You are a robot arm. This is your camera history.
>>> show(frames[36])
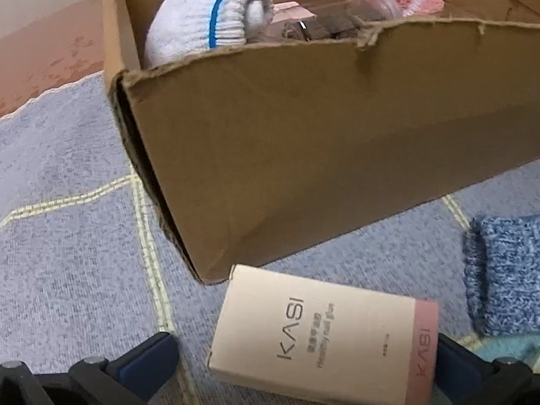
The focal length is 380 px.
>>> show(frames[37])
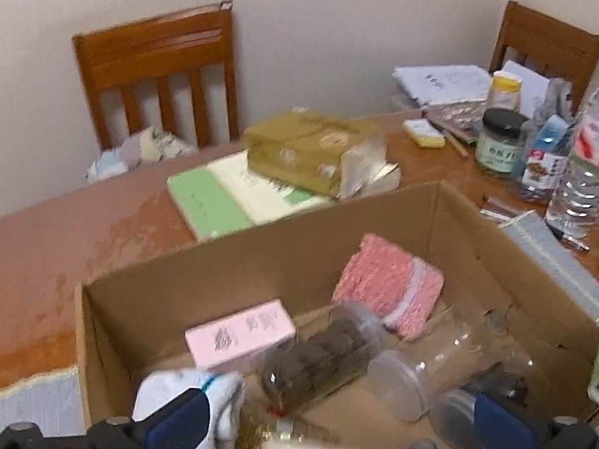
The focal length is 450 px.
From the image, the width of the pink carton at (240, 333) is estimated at 0.045 metres.
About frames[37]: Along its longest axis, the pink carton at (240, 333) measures 0.080 metres.
